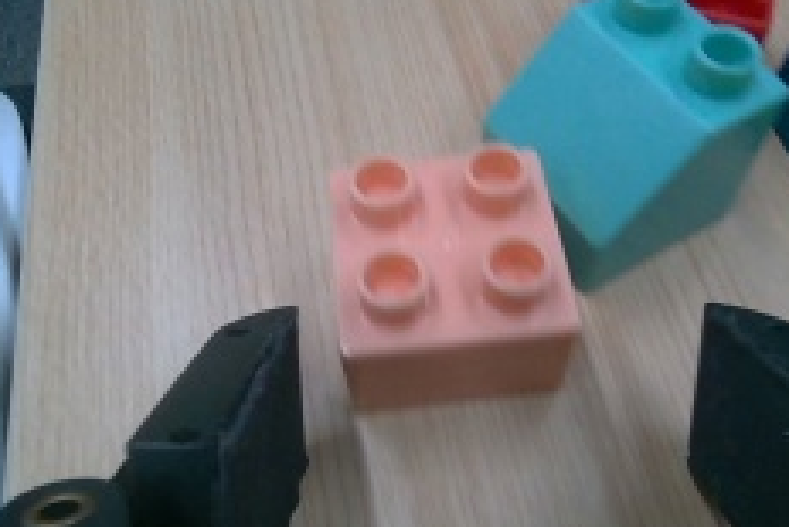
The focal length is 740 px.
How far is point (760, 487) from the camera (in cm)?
7.7
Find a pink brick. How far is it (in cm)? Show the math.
Pixel: (450, 273)
Endpoints: (440, 163), (466, 396)
Apparent size = sqrt((466 - 440)**2 + (396 - 163)**2) = 234 px
Real size ~ 3.4 cm
Distance = focal length * real size / apparent size = 740 * 3.4 / 234 = 10.8 cm
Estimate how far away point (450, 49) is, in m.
0.151
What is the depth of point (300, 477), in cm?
10.4
